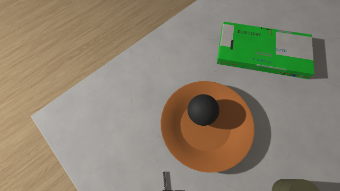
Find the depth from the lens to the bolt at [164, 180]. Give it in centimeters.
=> It's 34.6 centimeters away.
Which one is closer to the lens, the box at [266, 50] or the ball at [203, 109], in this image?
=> the ball
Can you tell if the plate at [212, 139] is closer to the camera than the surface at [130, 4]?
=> yes
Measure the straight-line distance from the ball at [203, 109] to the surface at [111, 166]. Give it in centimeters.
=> Estimated: 19.4 centimeters.
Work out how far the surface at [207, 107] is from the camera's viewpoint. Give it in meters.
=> The camera is 0.336 meters from the surface at [207, 107].
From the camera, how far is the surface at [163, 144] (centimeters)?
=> Roughly 37.5 centimeters from the viewpoint.
